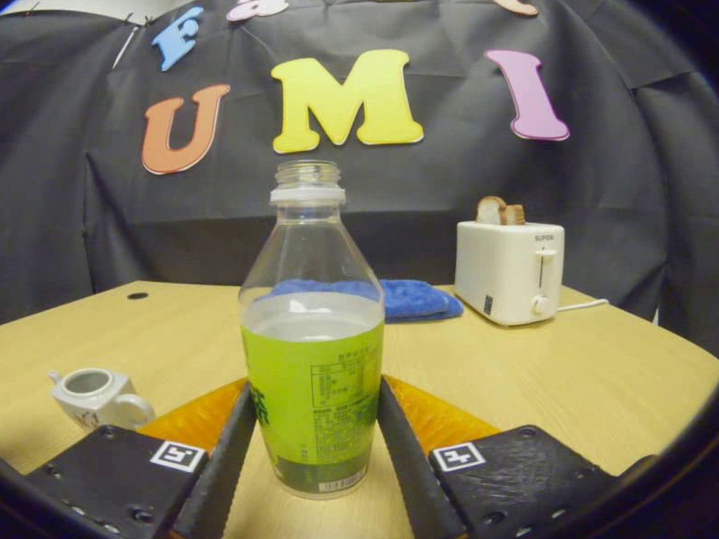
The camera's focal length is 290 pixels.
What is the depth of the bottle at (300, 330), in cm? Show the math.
Actual size ≈ 5.5 cm
Edge pixels: (242, 335), (383, 324)
Size in the image = sqrt((383 - 242)^2 + (335 - 324)^2) = 141 px
Depth = focal length * actual size / size in the image = 290 * 5.5 / 141 = 11.3 cm
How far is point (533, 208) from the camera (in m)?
0.52
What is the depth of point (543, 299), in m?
0.32
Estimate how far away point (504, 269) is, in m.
0.35
